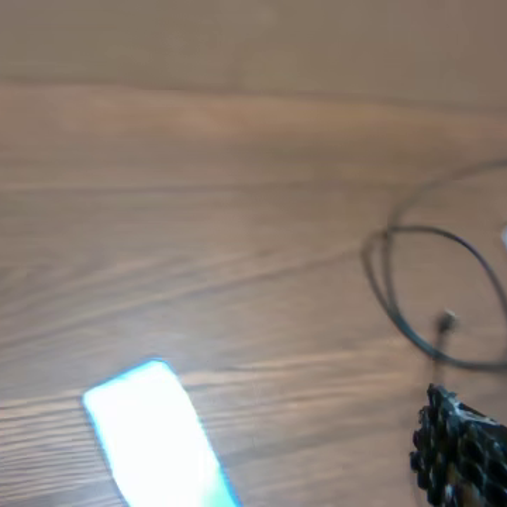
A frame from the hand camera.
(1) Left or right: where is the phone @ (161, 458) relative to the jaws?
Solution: Left.
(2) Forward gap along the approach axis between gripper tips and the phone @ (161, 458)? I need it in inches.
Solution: 7.3 in.
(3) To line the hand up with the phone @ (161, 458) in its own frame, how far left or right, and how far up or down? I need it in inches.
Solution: Left 1.5 in and down 9.3 in.
